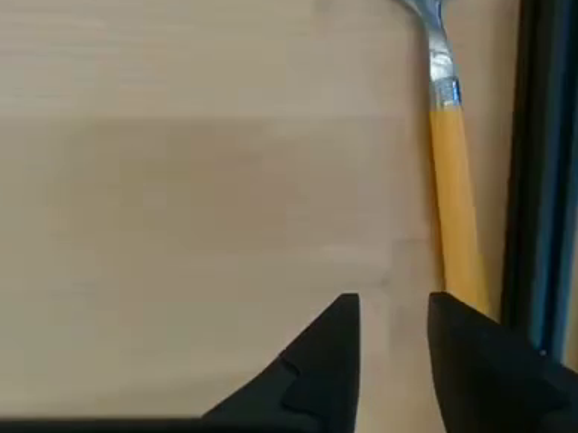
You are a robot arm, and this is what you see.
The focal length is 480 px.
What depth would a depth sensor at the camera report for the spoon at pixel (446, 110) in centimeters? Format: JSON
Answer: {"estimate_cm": 17.2}
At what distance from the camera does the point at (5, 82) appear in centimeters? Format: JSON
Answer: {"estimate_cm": 15.6}
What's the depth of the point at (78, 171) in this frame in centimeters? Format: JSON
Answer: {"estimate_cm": 16.2}
